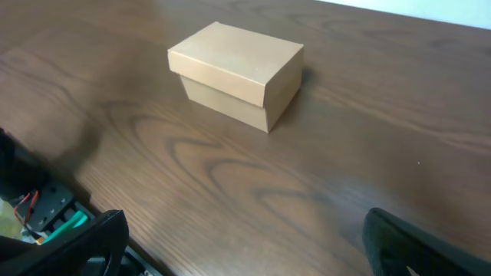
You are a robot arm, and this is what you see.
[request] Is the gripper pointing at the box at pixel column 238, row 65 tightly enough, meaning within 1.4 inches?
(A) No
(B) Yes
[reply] (B)
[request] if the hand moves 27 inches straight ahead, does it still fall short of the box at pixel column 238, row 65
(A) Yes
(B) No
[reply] (B)
